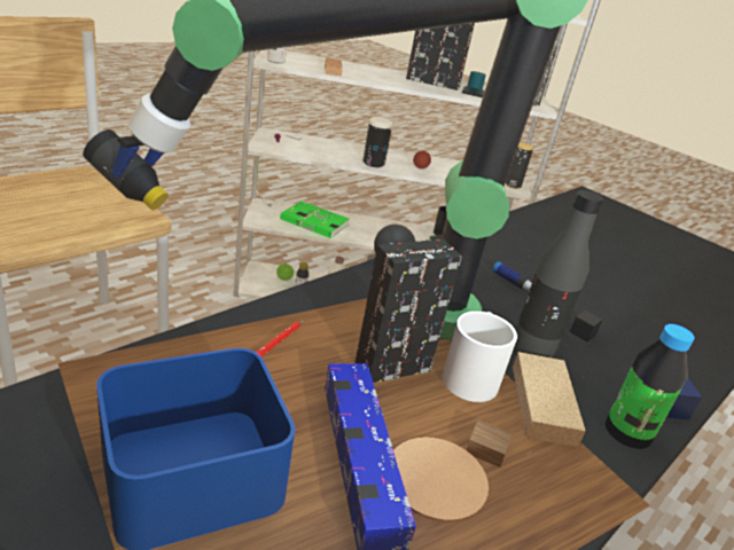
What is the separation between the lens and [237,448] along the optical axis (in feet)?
2.011

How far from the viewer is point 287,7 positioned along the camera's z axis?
665 millimetres

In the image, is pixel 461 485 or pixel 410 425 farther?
pixel 410 425

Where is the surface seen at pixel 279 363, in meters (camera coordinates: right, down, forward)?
(-0.104, 0.105, 0.737)

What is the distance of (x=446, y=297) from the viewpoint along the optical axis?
710mm

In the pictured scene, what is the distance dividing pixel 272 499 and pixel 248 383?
127mm

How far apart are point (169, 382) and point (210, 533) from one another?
0.146 m

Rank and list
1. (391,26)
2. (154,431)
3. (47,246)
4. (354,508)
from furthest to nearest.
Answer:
(47,246)
(391,26)
(154,431)
(354,508)

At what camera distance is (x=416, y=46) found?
5.921 ft

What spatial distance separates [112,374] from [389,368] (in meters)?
0.309

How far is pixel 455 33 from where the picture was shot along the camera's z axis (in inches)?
69.47

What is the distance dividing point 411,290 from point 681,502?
136.4 centimetres

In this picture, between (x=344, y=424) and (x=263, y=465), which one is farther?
(x=344, y=424)

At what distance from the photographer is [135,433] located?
60.8 cm

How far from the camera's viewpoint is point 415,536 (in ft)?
1.847

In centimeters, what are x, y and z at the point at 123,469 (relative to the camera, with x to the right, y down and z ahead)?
(-22.4, 17.8, 57.1)

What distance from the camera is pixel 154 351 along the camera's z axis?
0.720 meters
